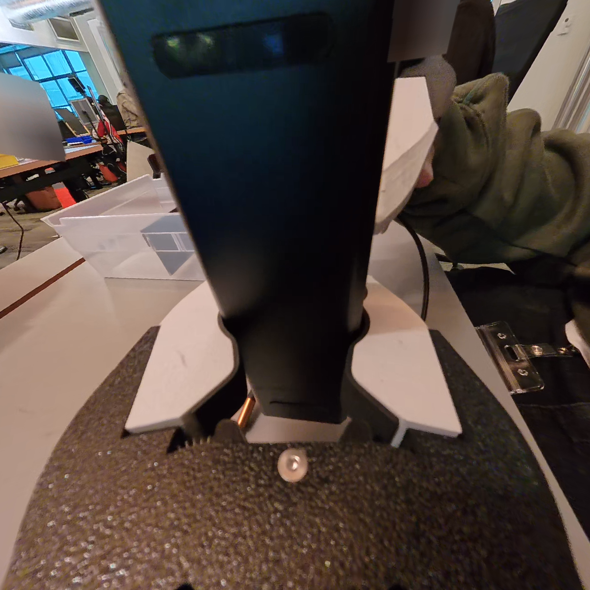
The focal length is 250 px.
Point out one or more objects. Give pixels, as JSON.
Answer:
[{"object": "clear plastic bin", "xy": [127, 242]}, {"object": "clear badge holder", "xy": [510, 360]}]

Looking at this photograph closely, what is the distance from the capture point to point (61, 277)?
41.2 centimetres

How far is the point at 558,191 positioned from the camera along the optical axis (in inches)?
9.23

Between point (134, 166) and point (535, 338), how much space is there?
3.69 metres

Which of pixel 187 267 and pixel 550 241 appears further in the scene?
pixel 187 267

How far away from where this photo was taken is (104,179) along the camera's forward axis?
4.67 meters

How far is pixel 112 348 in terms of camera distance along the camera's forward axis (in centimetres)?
26.8

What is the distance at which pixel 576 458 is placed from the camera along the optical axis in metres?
0.17

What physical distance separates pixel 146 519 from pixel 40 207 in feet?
17.56

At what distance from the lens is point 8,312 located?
1.142 feet

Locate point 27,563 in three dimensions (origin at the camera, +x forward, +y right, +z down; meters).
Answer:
(0.041, -0.044, 0.044)

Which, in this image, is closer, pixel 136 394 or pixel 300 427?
pixel 136 394

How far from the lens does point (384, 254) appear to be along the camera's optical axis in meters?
0.34

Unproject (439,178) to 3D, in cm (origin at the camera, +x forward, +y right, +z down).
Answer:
(20.9, 12.2, -9.8)

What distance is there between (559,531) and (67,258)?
65.0 cm

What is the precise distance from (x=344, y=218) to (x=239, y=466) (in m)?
0.06

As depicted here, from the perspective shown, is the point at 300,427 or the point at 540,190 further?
the point at 540,190

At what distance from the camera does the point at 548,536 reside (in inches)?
1.71
